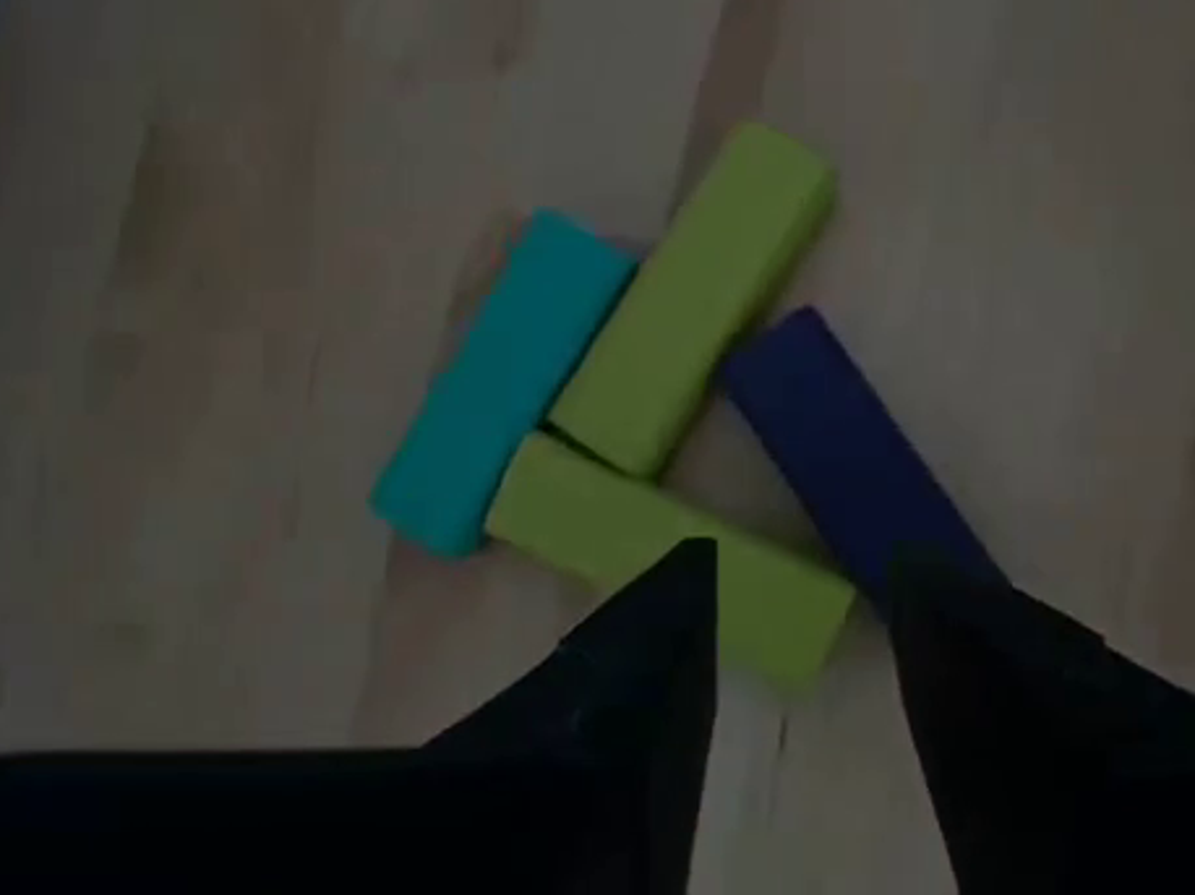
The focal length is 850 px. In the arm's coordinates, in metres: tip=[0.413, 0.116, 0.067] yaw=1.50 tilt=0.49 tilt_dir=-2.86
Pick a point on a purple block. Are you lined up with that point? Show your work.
Purple block: at (857, 473)
Spot straight below the gripper: (834, 552)
Error right in the image ≈ 0.005 m
Error up in the image ≈ 0.015 m
Image right, in the arm's axes = (cos(yaw), sin(yaw)) = (cos(1.50), sin(1.50)) = (0.071, 0.997)
Image up, in the arm's axes = (-sin(yaw), cos(yaw)) = (-0.997, 0.071)
Move = error right × image right + error up × image up = 0.005 × (0.071, 0.997) + 0.015 × (-0.997, 0.071) = (-0.015, 0.006) m
New position = tip + move = (0.413, 0.116) + (-0.015, 0.006) = (0.398, 0.122) m
Length of the move = √((-0.015)² + 0.006²) = 0.016 m
Lined up (within 0.02 m)? 0.016 < 0.02, so yes
